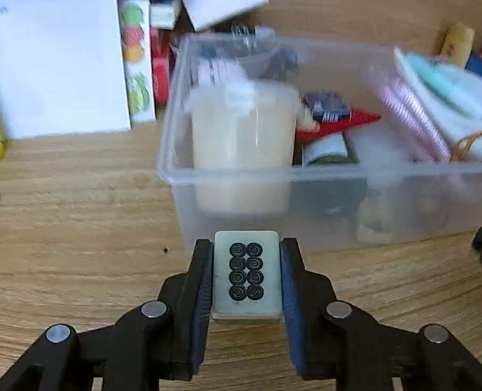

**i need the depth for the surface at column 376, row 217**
Around 0.167 m

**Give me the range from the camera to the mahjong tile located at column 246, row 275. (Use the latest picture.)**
Around 0.114 m

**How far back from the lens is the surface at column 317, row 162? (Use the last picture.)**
Around 0.181 m

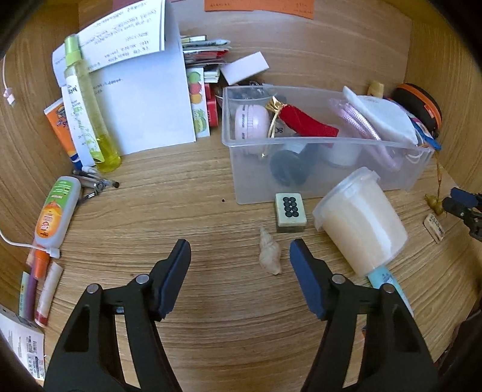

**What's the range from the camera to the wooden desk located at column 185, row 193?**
Around 0.195 m

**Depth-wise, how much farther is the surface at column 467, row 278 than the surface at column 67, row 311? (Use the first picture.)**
Around 0.027 m

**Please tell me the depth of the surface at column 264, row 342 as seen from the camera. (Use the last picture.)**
Around 0.098 m

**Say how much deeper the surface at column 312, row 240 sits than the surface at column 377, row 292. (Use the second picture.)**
Around 0.093 m

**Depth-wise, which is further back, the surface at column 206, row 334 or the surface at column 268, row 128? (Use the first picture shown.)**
The surface at column 268, row 128

